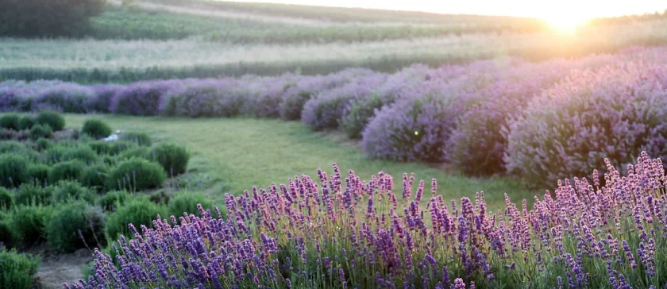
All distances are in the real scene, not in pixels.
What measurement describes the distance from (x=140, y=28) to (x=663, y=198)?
46.2 metres

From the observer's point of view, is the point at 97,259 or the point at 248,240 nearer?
the point at 248,240

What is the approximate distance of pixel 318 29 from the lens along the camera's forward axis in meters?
39.1

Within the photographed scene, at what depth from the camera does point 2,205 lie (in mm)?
6355

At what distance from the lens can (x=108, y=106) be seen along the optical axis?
1806 centimetres

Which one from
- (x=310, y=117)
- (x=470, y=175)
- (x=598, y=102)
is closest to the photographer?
(x=598, y=102)

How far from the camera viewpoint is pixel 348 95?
11479 millimetres

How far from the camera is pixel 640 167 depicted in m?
3.35

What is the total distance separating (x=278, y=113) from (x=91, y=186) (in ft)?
23.2

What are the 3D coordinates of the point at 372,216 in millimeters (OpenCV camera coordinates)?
(225, 410, 3549)

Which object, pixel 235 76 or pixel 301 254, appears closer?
pixel 301 254

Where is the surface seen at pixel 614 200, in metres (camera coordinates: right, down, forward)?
(1.48, 0.29, 3.22)

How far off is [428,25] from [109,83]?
28.4m

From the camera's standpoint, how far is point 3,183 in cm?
774

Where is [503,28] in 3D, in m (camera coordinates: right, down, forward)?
(10.17, -6.93, 36.89)

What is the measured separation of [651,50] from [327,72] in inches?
521

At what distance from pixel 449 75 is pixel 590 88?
485cm

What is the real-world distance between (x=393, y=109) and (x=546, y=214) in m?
5.41

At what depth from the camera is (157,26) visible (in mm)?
47157

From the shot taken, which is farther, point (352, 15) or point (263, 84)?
point (352, 15)

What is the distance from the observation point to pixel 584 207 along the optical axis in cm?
316

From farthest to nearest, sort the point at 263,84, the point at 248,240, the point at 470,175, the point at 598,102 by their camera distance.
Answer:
1. the point at 263,84
2. the point at 470,175
3. the point at 598,102
4. the point at 248,240

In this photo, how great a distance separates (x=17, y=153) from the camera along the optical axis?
8.74m
